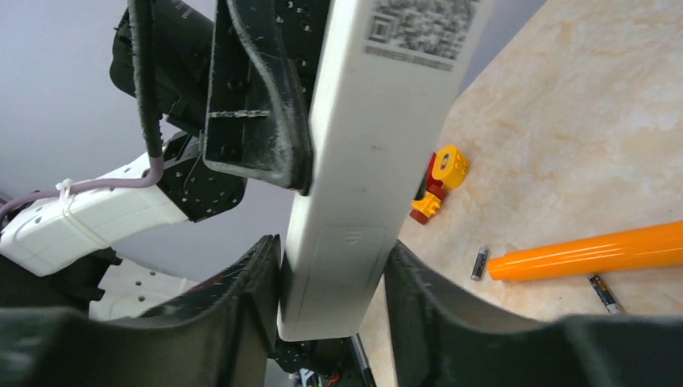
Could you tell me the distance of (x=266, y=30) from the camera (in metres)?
0.14

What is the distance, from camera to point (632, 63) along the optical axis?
42.0cm

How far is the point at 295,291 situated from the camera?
4.91 inches

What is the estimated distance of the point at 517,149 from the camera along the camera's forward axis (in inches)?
19.03

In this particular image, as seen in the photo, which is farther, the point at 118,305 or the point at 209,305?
the point at 118,305

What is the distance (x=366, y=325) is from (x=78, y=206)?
15.72 inches

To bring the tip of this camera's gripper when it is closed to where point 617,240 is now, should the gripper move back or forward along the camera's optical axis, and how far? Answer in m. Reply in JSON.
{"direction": "forward", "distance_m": 0.155}

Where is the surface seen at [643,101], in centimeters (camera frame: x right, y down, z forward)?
(33.9, -10.6, 38.6)

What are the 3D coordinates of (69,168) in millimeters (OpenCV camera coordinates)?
(-482, -48, 610)

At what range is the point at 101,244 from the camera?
326 mm

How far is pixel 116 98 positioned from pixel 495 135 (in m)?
0.62

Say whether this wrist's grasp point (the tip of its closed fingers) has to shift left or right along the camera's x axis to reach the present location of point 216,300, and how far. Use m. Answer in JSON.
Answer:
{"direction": "left", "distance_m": 0.025}

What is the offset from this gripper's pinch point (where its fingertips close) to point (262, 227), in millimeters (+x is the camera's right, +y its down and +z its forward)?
(-169, 49, 608)

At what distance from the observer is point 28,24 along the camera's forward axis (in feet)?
1.67

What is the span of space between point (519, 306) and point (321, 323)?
317mm

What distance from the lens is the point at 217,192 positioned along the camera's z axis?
0.913 ft

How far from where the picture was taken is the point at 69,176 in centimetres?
61.5

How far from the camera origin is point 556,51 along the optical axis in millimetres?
524

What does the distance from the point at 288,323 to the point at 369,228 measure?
0.164ft

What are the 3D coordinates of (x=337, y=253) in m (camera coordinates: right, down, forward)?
(-0.001, 0.020, 0.119)

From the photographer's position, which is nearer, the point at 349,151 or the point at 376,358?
the point at 349,151

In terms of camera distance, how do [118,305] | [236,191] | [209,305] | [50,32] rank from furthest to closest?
[50,32], [118,305], [236,191], [209,305]

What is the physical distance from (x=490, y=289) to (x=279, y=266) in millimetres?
352

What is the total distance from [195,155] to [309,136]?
0.621 feet

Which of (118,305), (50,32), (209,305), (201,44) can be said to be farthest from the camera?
(50,32)

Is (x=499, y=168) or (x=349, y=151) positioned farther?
(x=499, y=168)

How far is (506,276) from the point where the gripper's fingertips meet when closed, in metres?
0.30
